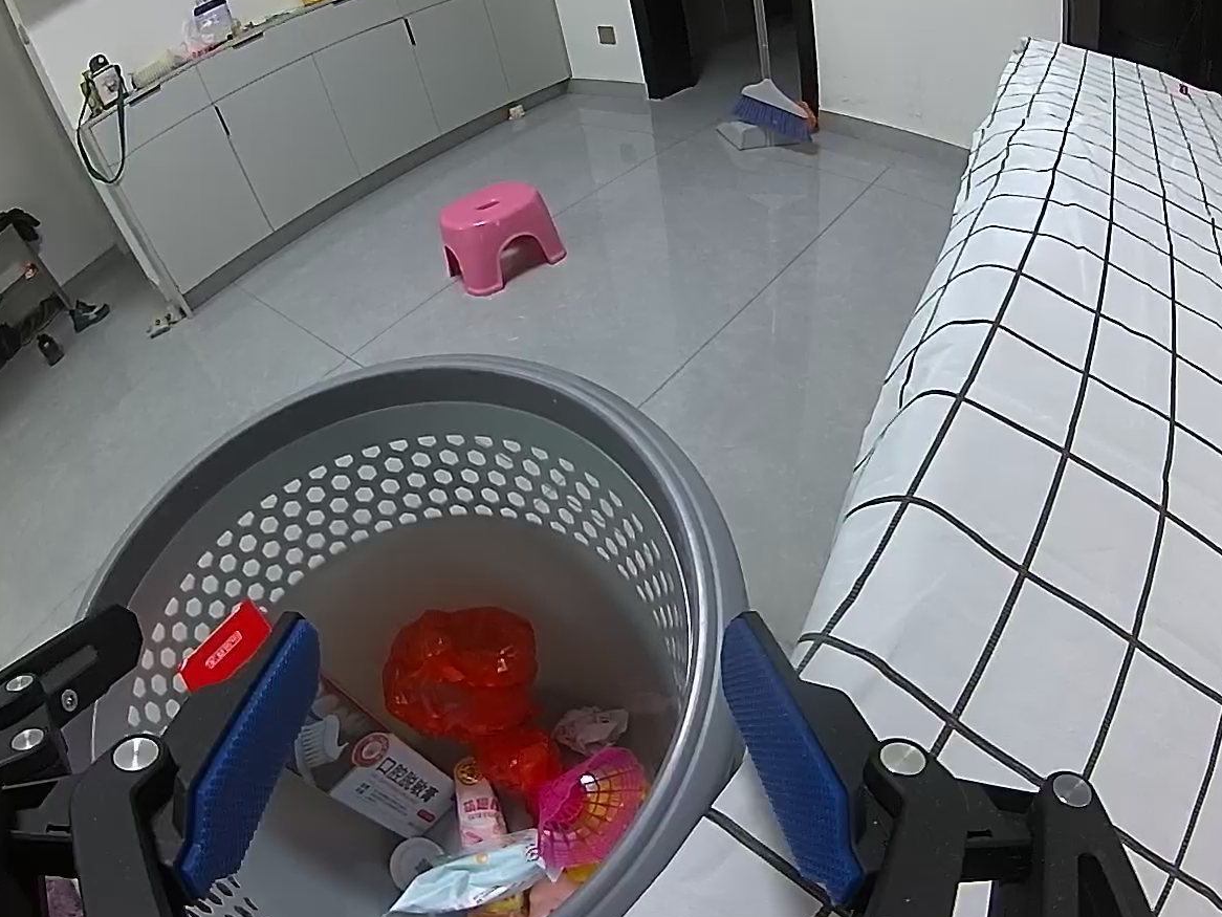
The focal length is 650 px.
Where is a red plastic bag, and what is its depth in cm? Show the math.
Pixel: (461, 672)
Endpoints: (383, 679), (536, 671)
Apparent span = √((536 − 383)² + (679 − 671)²) = 153 px
Actual span ≈ 8.6 cm
Distance = focal length × actual span / apparent span = 650 × 8.6 / 153 = 36.5 cm
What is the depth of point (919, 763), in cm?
6.7
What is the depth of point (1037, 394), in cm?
15.6
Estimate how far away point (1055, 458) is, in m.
0.14
